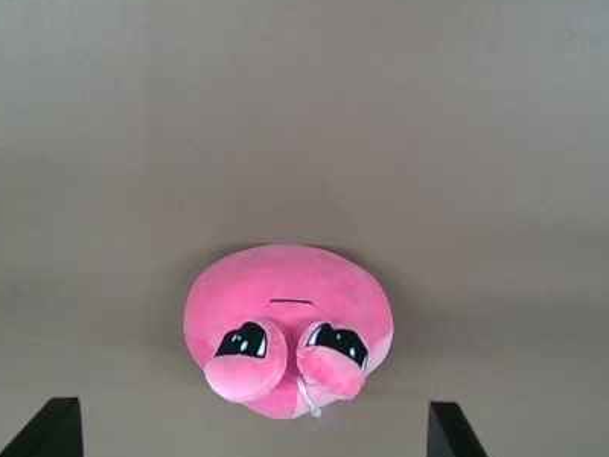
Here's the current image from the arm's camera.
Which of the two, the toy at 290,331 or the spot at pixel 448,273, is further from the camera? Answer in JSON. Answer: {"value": "spot at pixel 448,273"}
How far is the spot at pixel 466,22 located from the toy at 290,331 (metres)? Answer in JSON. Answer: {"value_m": 0.325}
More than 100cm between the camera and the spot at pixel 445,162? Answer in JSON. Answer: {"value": false}
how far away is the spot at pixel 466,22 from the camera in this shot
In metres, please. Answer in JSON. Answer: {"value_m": 0.536}
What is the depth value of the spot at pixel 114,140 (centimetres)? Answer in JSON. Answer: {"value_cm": 56.8}
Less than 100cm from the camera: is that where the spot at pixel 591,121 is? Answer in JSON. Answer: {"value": true}
